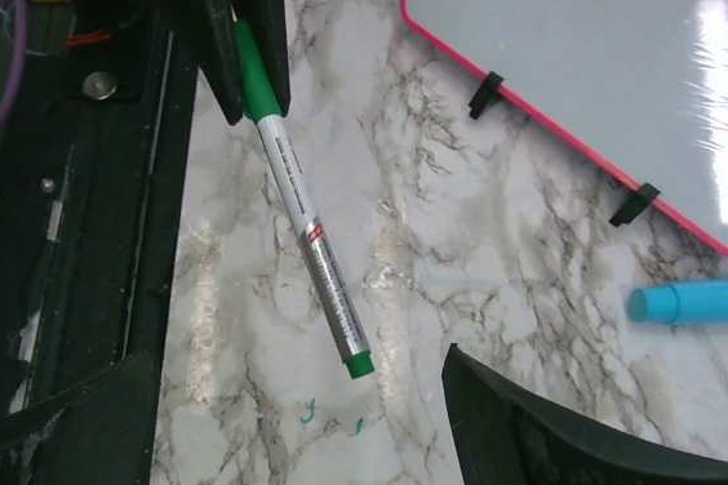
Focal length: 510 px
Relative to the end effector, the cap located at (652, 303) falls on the right.
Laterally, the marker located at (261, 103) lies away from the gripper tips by 14 mm to the left.
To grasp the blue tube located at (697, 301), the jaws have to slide right.
